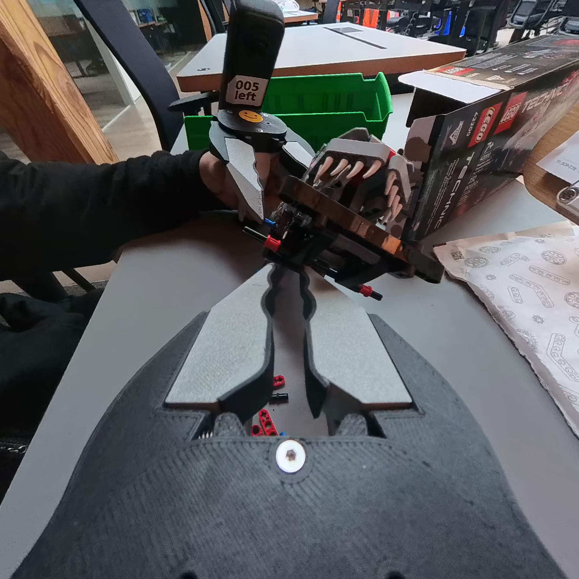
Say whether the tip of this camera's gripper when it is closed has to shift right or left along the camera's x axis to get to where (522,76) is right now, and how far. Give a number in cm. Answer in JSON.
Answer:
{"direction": "right", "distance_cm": 21.4}

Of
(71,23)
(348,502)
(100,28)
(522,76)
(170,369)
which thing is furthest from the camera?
(71,23)

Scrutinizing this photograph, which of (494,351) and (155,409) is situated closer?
(155,409)

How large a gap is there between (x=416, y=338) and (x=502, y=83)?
23.4cm

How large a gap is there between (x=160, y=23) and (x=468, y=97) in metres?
7.211

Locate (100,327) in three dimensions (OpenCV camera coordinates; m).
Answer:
(-0.194, 0.039, 0.249)

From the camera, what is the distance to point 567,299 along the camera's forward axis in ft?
0.694

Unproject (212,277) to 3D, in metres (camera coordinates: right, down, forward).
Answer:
(-0.090, -0.014, 0.283)

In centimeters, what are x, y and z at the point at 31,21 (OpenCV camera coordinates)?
(-67.4, -70.0, 63.4)

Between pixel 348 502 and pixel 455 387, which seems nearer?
pixel 348 502

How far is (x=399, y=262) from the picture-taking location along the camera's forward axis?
4.52 inches

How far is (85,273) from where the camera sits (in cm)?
135.1

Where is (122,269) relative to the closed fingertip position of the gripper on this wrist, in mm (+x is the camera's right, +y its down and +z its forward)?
(-207, -11, 149)

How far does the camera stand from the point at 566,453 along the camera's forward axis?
0.526 ft

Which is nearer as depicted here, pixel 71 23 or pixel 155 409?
pixel 155 409

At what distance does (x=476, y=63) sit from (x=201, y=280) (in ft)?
1.244

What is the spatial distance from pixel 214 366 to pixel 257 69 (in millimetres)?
278

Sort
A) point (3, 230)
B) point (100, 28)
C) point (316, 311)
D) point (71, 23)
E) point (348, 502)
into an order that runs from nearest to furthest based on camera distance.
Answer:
point (348, 502) < point (316, 311) < point (3, 230) < point (100, 28) < point (71, 23)

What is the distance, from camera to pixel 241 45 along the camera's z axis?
20.8 centimetres

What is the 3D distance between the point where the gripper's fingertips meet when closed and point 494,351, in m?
0.194

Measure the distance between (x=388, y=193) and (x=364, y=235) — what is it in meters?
0.028

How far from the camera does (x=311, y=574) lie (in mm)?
37

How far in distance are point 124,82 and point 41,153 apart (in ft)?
13.287

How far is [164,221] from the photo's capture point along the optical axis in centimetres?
34.3

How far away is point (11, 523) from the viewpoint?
0.157 metres

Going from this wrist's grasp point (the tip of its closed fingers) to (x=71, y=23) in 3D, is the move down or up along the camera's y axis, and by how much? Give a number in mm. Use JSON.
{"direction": "up", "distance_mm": 3151}

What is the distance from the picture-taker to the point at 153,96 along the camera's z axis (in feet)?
3.220
